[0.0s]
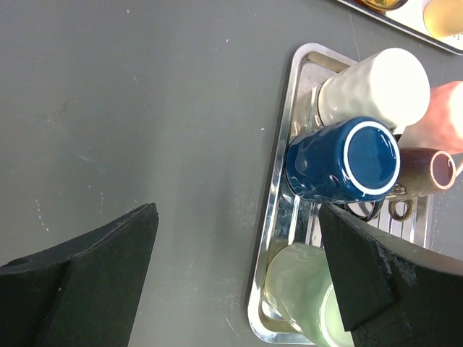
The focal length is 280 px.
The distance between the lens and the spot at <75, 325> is 7.7 cm.
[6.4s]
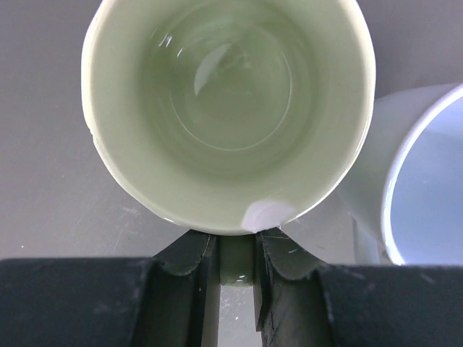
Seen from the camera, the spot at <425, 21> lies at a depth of 17.7 cm.
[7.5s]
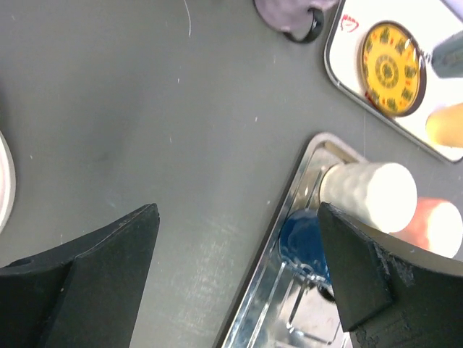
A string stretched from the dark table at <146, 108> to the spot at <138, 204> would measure 10.2 cm.
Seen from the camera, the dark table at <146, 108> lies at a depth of 30.4 cm.
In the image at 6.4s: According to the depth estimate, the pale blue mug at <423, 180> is 20.1 cm from the camera.
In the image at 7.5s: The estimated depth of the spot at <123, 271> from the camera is 10.6 cm.
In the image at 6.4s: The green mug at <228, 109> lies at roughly 14.6 cm from the camera.
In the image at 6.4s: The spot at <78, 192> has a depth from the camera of 17.5 cm.
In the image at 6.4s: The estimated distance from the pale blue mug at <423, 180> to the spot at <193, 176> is 17.4 cm.
